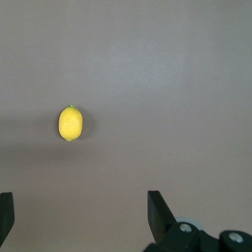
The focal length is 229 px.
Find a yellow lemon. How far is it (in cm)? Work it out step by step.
Pixel: (70, 124)
Edges: (70, 105), (70, 141)
Span in pixels = 141 - 105 = 36 px
Real span: about 9.4 cm
Distance from the camera = focal length * real span / span in pixels = 229 * 9.4 / 36 = 59.8 cm
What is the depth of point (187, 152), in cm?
63.2
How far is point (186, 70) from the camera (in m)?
0.611
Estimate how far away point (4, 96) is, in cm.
62.2
